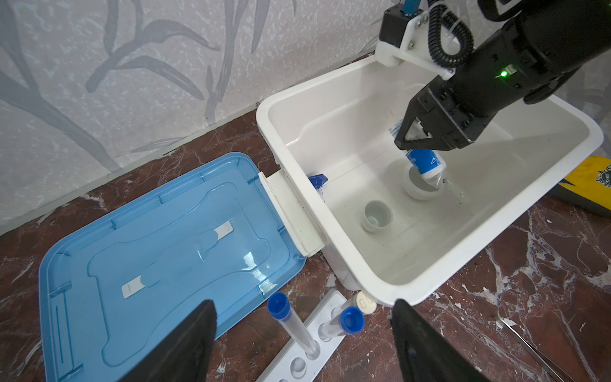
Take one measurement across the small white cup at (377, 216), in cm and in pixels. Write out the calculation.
Physical size ≈ 4.5 cm
Edge pixels: (362, 215), (392, 217)
Size in the image = √((392 - 362)² + (217 - 215)²) = 30 px
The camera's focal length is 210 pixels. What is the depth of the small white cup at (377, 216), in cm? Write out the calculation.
Distance = focal length × physical size / size in the image = 210 × 4.5 / 30 = 31.5 cm
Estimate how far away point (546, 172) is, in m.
0.206
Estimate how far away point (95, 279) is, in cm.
30.9
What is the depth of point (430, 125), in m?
0.228
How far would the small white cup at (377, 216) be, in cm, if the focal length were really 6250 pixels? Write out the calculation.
Distance = focal length × physical size / size in the image = 6250 × 4.5 / 30 = 937.5 cm
